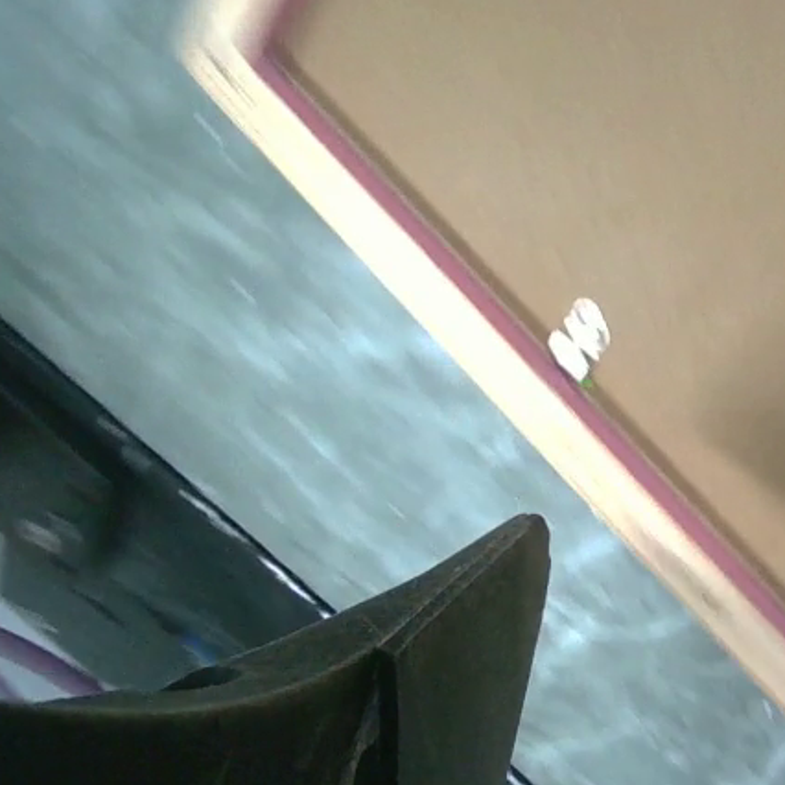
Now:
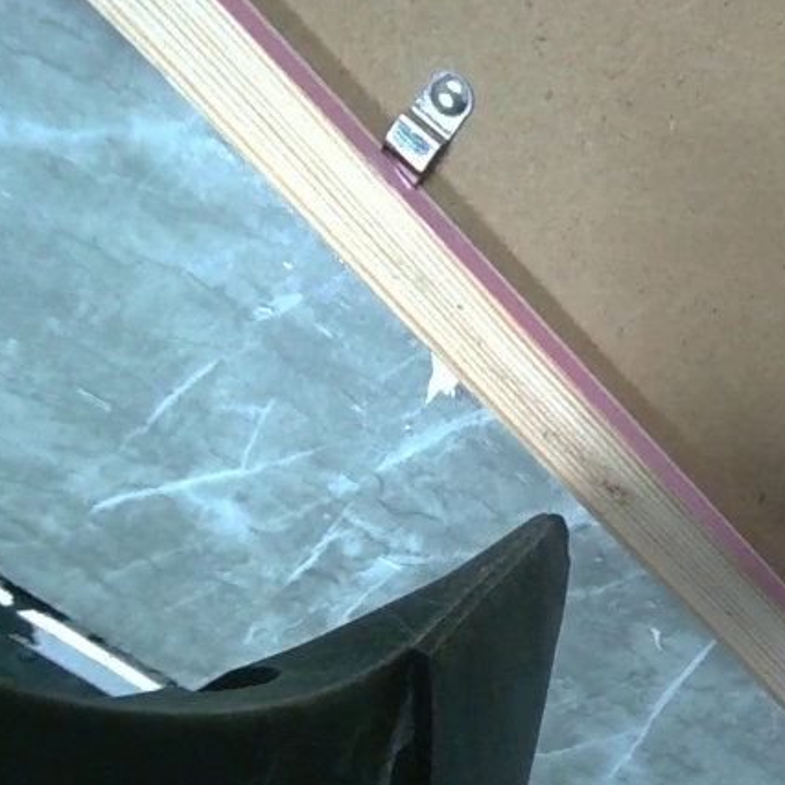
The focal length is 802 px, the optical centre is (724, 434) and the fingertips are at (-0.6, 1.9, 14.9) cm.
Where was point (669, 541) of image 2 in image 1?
[752, 642]
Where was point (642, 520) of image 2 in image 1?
[734, 621]
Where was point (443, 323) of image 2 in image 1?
[586, 475]
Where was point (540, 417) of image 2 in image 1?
[653, 549]
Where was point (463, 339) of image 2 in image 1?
[600, 487]
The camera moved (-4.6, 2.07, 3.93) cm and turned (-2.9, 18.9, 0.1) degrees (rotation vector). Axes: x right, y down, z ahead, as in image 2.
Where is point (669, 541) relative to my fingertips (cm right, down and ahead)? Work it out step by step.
Same point in image 1: (752, 642)
Lens distortion: small
Corrected for the turn = (752, 642) rotated by (2.9, -18.9, -0.1) degrees = (482, 607)
Parallax in x = 482 - 669 = -187 px
Pixels from centre = 482 - 724 = -242 px
Depth = (focal length · move right - pixels from centre · move ahead) / parallax = (802 · (-4.6) - (-242) · 3.93) / (-187) = (-3689.2 - (-951.06)) / (-187) = -2738.14 / (-187) = 14.6 cm
Right of the camera = (x - centre x) · depth / focal length = (669 - 724) · 14.6 / 802 = -1.0 cm
Down from the camera = (y - centre y) · depth / focal length = (541 - 434) · 14.6 / 802 = 1.9 cm
From the fingertips = (right, down, depth) - fingertips = (-1.0, 1.9, 14.6) - (-0.6, 1.9, 14.9) = (-0.4, 0.0, -0.3) cm
Is that point where the fingertips would close? yes
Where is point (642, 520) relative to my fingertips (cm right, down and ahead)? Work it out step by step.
Same point in image 1: (734, 621)
Lens distortion: small
Corrected for the turn = (734, 621) rotated by (2.9, -18.9, -0.1) degrees = (462, 587)
Parallax in x = 462 - 642 = -180 px
Pixels from centre = 462 - 724 = -262 px
Depth = (focal length · move right - pixels from centre · move ahead) / parallax = (802 · (-4.6) - (-262) · 3.93) / (-180) = (-3689.2 - (-1029.66)) / (-180) = -2659.54 / (-180) = 14.8 cm
Right of the camera = (x - centre x) · depth / focal length = (642 - 724) · 14.8 / 802 = -1.5 cm
Down from the camera = (y - centre y) · depth / focal length = (520 - 434) · 14.8 / 802 = 1.6 cm
From the fingertips = (right, down, depth) - fingertips = (-1.5, 1.6, 14.8) - (-0.6, 1.9, 14.9) = (-0.9, -0.3, -0.1) cm
Is that point where the fingertips would close? yes
